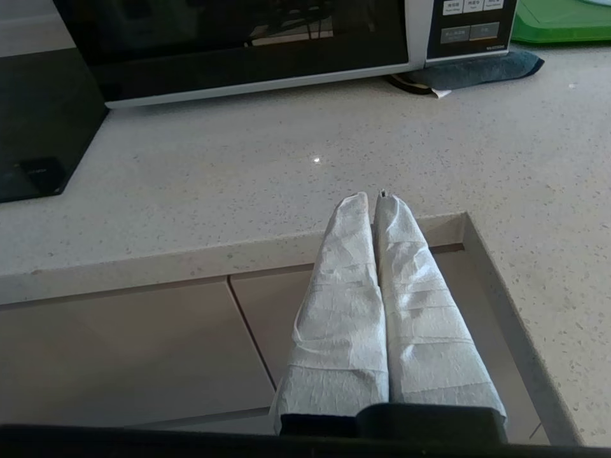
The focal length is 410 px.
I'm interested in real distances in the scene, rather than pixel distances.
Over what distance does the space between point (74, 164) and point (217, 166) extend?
0.168m

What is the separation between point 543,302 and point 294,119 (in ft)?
1.065

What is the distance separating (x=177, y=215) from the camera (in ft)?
1.253

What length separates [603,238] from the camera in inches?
11.88

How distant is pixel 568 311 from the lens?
0.266m

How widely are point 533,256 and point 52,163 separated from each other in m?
0.494

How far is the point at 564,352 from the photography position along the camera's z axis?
24.7 cm

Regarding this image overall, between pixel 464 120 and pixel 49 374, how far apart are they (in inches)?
20.00

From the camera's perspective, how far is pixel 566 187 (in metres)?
0.342

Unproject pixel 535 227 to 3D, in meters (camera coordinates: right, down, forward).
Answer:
(0.185, -0.001, 0.319)

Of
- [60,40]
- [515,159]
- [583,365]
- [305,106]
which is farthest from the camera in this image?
[60,40]

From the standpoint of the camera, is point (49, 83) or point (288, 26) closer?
point (288, 26)

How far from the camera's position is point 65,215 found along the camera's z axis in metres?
0.406

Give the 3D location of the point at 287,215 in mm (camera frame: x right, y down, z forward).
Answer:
(-16, -11, 361)

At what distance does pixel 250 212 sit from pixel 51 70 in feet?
1.645

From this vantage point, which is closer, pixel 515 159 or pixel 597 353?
pixel 597 353

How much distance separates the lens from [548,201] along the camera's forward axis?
1.099 ft

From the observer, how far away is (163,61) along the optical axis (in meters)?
0.461

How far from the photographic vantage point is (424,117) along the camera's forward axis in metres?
0.449

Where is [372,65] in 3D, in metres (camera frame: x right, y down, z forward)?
(0.078, -0.191, 0.474)

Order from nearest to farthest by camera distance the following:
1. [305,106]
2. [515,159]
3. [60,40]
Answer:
[515,159] < [305,106] < [60,40]

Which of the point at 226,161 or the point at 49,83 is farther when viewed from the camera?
the point at 49,83

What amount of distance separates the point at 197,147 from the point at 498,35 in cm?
37.3
